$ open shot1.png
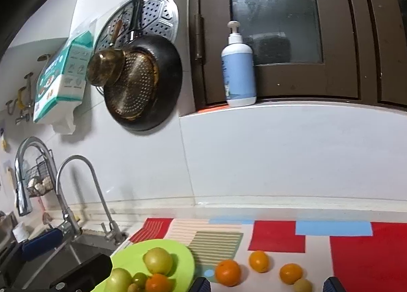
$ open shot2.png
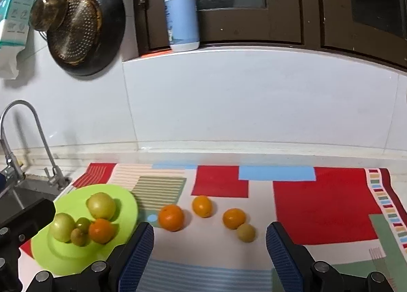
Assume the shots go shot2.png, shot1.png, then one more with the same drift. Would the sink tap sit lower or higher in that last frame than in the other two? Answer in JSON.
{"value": "lower"}

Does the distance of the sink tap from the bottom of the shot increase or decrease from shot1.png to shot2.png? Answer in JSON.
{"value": "increase"}

